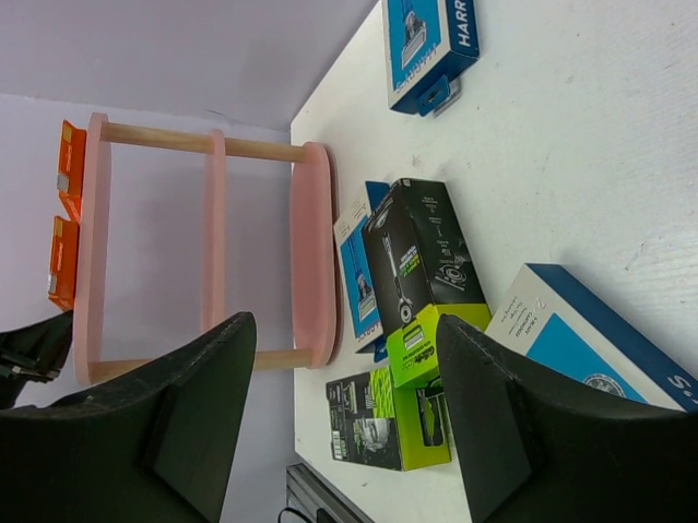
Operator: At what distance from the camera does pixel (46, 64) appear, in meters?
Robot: It's roughly 0.705 meters from the lens.
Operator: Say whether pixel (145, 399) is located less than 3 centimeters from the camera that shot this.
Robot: No.
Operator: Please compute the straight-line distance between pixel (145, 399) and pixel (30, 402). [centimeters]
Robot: ~85.8 centimeters
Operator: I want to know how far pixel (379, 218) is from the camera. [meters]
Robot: About 0.451 meters.
